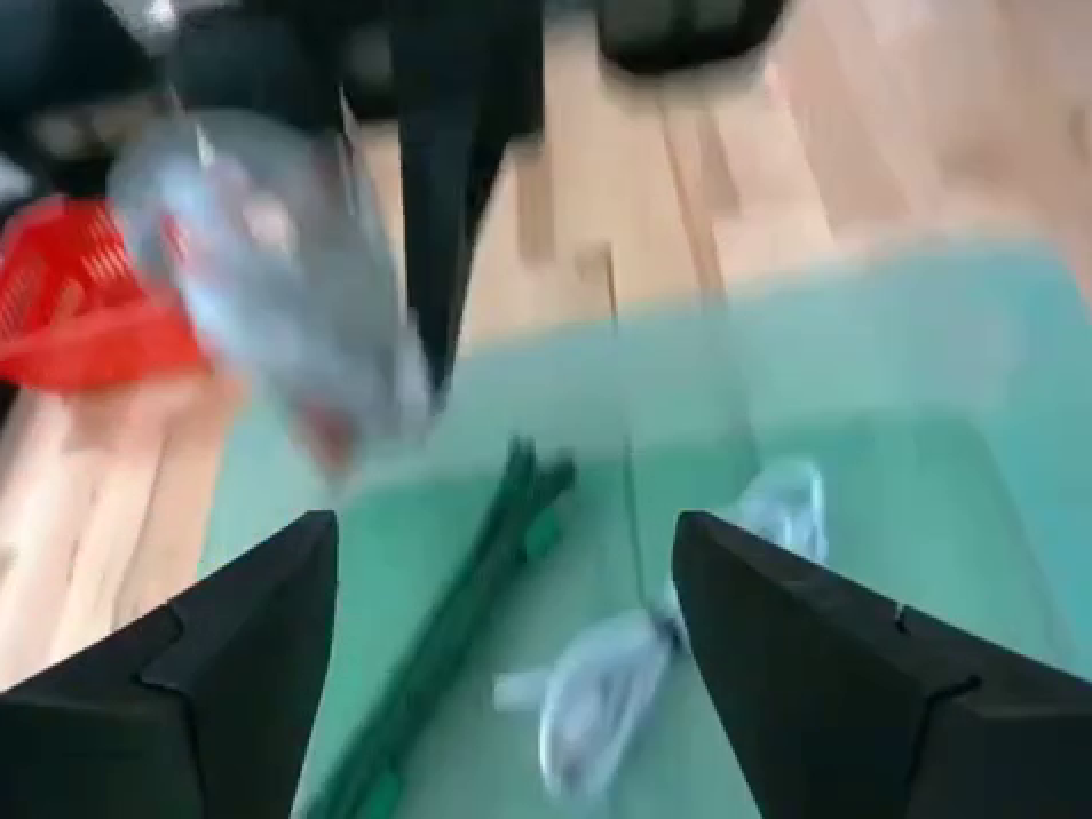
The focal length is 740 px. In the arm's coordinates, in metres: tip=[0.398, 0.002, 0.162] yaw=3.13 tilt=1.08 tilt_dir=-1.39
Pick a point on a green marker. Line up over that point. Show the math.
Green marker: pixel (459, 602)
Spot straight below the gripper: (650, 786)
Offset right in the image ≈ -0.054 m
Offset up in the image ≈ 0.060 m
Image right, in the arm's axes = (cos(yaw), sin(yaw)) = (cos(3.13), sin(3.13)) = (-1.000, 0.012)
Image up, in the arm's axes = (-sin(yaw), cos(yaw)) = (-0.012, -1.000)
Move = offset right * image right + offset up * image up = -0.054 * (-1.000, 0.012) + 0.060 * (-0.012, -1.000) = (0.053, -0.061) m
New position = tip + move = (0.398, 0.002) + (0.053, -0.061) = (0.451, -0.059) m
Length of the move = sqrt(0.053^2 + (-0.061)^2) = 0.081 m
Already lined up (within 0.02 m)? 0.081 >= 0.02, so no
